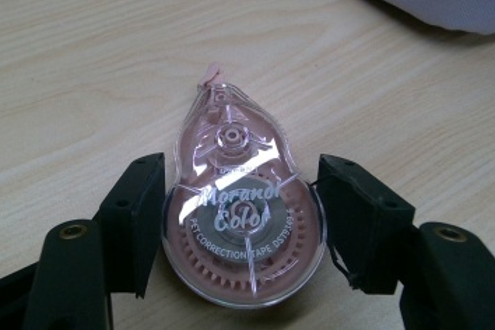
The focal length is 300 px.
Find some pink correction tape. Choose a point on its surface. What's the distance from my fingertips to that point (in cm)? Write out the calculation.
Where the fingertips would meet: at (242, 182), depth ≈ 11.4 cm
Pink correction tape: at (244, 228), depth ≈ 7.8 cm
Ahead = object depth − fingertip depth = 7.8 − 11.4 = -3.6 cm
Right of the fingertips ≈ -0.3 cm
Down from the fingertips ≈ 0.9 cm
Distance = √(ahead² + right² + down²) = √((-3.6)² + (-0.3)² + 0.9²) = 3.7 cm
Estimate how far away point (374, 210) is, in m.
0.069
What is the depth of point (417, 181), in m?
0.118
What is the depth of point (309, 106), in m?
0.135
